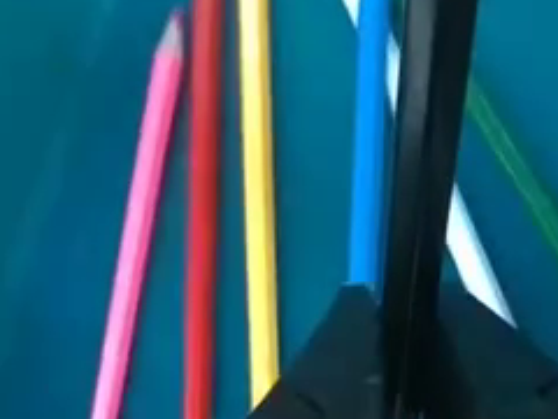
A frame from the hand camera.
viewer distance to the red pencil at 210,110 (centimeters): 19.3
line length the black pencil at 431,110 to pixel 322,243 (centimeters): 11.5
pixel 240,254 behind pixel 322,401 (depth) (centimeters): 12.9
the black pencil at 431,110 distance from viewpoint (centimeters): 8.0
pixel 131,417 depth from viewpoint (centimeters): 21.7
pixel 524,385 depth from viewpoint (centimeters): 7.2
